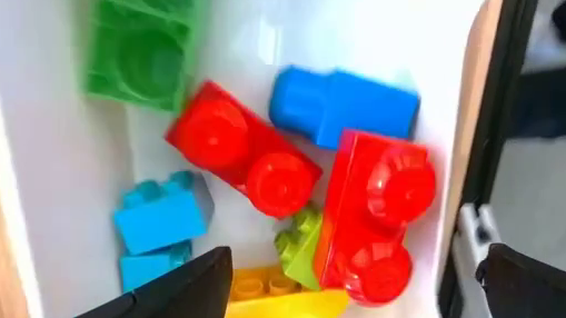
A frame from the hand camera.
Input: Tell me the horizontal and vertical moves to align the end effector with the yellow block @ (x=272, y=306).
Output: Left by 1.3 inches / down by 1.8 inches
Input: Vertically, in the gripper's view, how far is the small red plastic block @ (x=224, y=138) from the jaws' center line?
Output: Up by 1.2 inches
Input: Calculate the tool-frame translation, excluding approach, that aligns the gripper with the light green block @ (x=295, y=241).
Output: Left by 0.9 inches / down by 0.8 inches
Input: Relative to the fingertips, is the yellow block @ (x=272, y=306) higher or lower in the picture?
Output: Lower
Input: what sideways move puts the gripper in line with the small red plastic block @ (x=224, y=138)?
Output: Left by 1.8 inches
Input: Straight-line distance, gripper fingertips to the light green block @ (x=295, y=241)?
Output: Roughly 2.3 inches
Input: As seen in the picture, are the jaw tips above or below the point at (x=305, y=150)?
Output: Below
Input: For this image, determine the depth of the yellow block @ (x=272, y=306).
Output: Roughly 6.4 inches
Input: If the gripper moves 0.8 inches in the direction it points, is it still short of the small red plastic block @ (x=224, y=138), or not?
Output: Yes
